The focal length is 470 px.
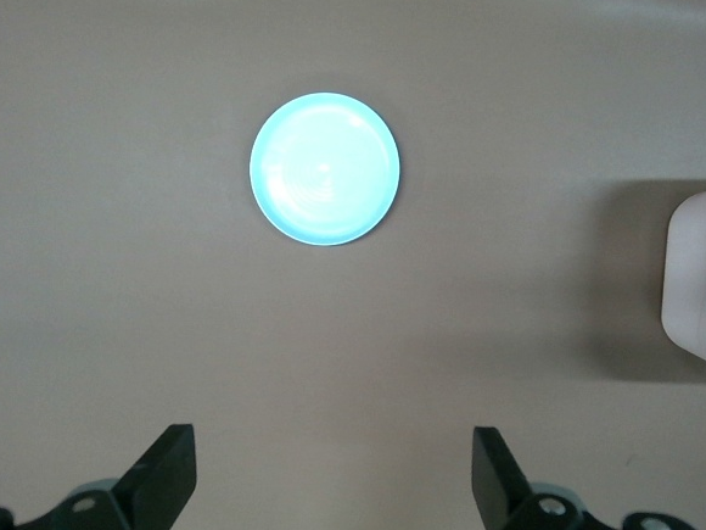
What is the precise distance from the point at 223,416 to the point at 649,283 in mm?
583

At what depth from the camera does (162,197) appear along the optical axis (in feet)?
2.032

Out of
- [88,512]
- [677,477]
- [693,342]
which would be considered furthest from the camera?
[677,477]

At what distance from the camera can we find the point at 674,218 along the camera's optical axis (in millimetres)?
554

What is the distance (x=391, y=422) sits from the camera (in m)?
0.622

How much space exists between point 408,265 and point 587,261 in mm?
226

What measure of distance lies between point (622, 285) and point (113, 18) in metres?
0.729

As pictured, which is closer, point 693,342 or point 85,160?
point 693,342

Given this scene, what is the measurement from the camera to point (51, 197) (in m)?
0.629

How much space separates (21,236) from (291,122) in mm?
396

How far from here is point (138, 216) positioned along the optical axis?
0.623 meters

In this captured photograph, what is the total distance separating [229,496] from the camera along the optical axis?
646 mm

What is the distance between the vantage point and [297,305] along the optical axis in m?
0.618

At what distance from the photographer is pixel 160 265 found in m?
0.627

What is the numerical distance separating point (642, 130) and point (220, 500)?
2.405 feet

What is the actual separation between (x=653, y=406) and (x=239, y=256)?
1.881 feet

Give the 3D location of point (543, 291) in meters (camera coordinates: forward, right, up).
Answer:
(0.596, 0.244, -0.034)

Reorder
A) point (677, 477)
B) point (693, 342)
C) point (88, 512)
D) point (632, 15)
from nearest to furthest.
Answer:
point (88, 512)
point (693, 342)
point (632, 15)
point (677, 477)

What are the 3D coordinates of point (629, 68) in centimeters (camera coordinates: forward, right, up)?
(56.8, 33.8, 23.9)

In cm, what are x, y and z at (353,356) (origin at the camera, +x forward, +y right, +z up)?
(61.9, 0.1, -12.0)

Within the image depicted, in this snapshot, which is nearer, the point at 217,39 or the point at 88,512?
the point at 88,512

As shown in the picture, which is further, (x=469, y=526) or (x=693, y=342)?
(x=469, y=526)

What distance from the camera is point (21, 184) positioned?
0.631 meters
